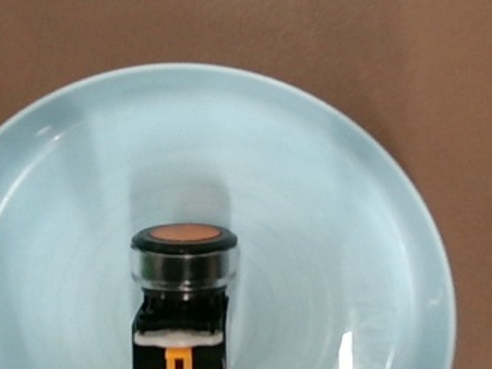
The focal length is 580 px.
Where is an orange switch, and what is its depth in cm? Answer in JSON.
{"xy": [182, 327], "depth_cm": 18.1}
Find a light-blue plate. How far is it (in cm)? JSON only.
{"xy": [12, 273], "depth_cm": 20.9}
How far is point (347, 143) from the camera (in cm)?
19.8
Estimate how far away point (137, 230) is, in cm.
21.0
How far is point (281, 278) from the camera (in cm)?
21.4
